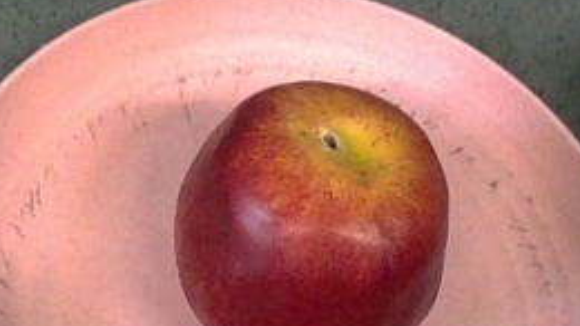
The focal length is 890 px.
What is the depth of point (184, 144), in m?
0.309
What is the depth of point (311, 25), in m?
0.327
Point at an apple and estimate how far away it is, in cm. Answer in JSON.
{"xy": [313, 204], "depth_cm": 22.5}
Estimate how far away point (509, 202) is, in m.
0.317
